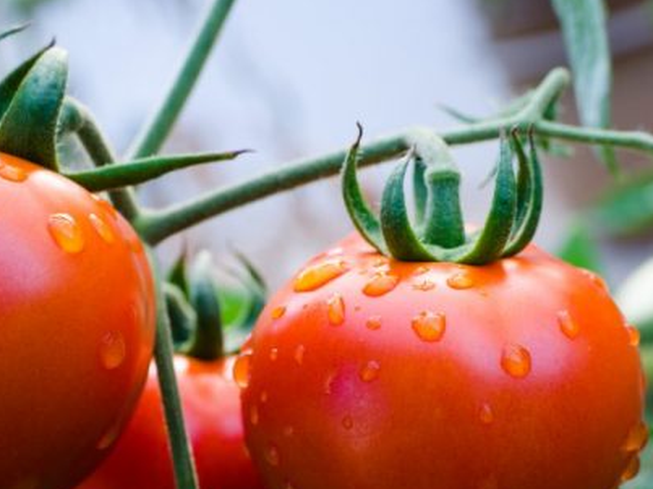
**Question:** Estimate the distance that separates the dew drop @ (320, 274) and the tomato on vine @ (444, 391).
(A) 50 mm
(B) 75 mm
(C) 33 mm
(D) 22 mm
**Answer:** C

